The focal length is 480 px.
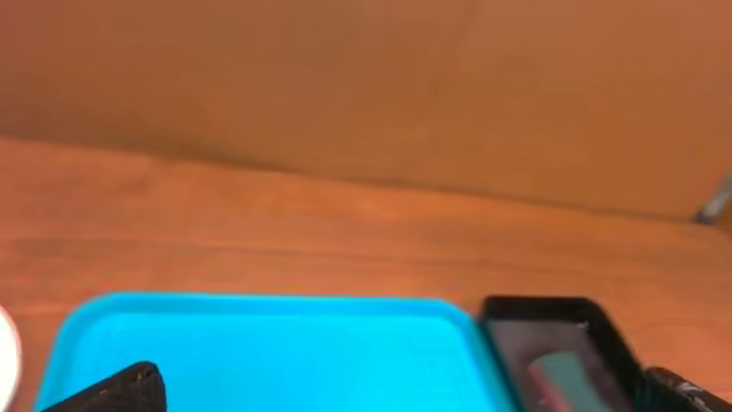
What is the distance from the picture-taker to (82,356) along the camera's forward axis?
16.57 inches

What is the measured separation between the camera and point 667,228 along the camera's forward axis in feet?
2.981

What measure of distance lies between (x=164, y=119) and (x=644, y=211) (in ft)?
2.800

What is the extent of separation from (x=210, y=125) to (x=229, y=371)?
336 millimetres

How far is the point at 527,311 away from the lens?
1.918 ft

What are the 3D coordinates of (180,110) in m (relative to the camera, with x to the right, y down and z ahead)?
(-0.233, -0.120, 0.630)

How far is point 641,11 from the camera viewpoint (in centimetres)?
61.8

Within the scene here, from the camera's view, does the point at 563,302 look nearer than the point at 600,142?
Yes

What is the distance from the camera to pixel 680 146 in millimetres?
795

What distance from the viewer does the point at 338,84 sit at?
63.0 centimetres

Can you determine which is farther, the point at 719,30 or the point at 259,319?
the point at 719,30

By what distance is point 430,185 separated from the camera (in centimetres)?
77.3

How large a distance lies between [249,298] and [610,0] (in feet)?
1.874

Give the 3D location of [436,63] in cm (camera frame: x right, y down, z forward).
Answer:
(9.3, -18.6, 62.9)

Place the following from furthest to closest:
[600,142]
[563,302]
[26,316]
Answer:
1. [600,142]
2. [563,302]
3. [26,316]

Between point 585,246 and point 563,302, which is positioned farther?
point 585,246

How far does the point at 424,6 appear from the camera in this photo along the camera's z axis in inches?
22.70

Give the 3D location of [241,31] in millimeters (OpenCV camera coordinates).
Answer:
(-142, -200, 571)

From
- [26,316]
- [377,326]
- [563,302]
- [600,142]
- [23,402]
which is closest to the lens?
[23,402]

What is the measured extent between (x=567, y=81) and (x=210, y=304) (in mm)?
554

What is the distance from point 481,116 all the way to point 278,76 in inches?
11.36

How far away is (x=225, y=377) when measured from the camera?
1.437ft

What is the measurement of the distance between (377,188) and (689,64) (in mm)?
500
